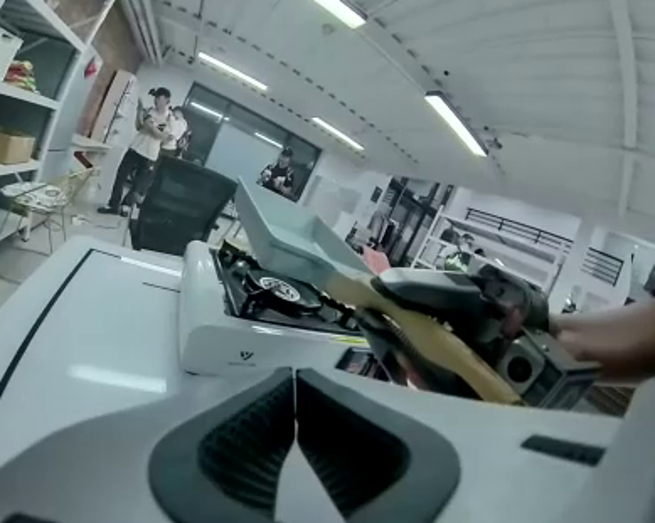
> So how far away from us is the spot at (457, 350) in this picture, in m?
0.15
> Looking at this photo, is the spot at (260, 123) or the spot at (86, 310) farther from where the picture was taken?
spot at (260, 123)
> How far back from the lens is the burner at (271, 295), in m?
0.33
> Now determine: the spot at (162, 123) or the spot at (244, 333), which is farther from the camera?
spot at (162, 123)
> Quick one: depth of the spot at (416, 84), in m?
2.30
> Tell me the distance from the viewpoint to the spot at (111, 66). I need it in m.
2.25
